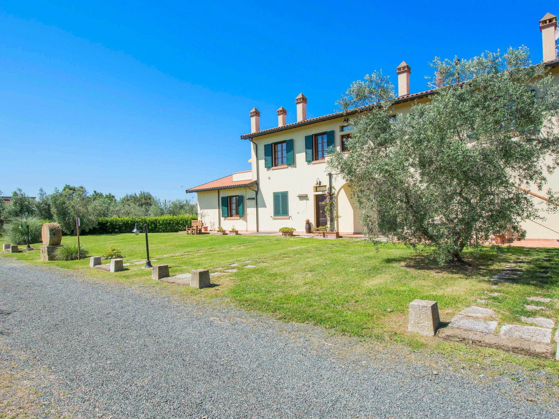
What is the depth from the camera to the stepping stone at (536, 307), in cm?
400.0
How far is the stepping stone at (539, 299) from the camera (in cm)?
432.0
